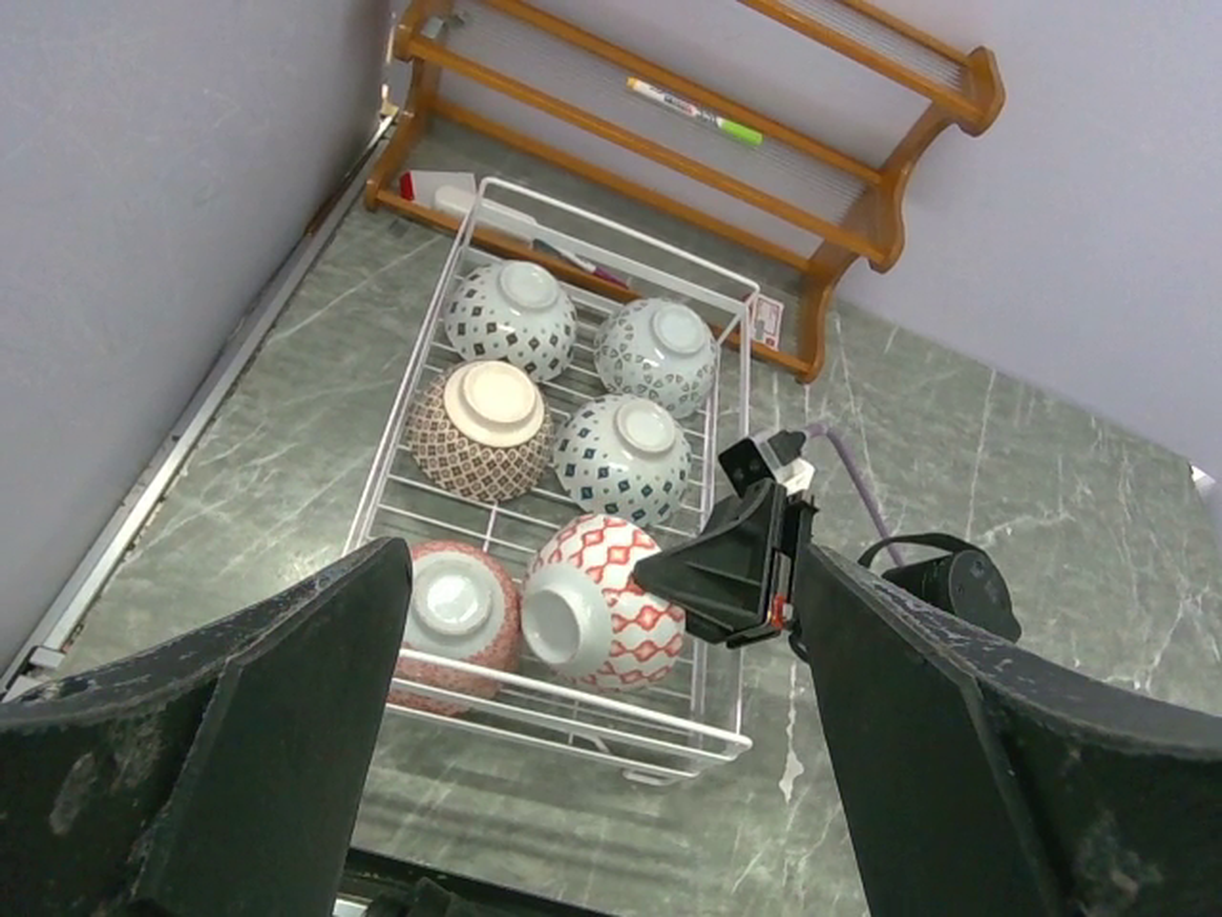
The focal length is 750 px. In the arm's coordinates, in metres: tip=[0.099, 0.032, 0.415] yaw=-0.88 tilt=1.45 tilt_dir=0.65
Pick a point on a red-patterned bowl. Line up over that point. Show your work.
Red-patterned bowl: at (608, 635)
Where the gripper would land: (387, 819)
Offset right in the picture ≈ 0.094 m
Offset up in the picture ≈ 0.087 m
Picture right, in the arm's axes = (cos(yaw), sin(yaw)) = (cos(-0.88), sin(-0.88)) = (0.637, -0.771)
Picture up, in the arm's axes = (-sin(yaw), cos(yaw)) = (0.771, 0.637)
Move = offset right × picture right + offset up × picture up = 0.094 × (0.637, -0.771) + 0.087 × (0.771, 0.637) = (0.127, -0.017) m
Goal = tip + move = (0.099, 0.032) + (0.127, -0.017) = (0.226, 0.015) m
Length of the move = √(0.127² + (-0.017)²) = 0.128 m
Lined up already (within 0.02 m)? 0.128 ≥ 0.02, so no
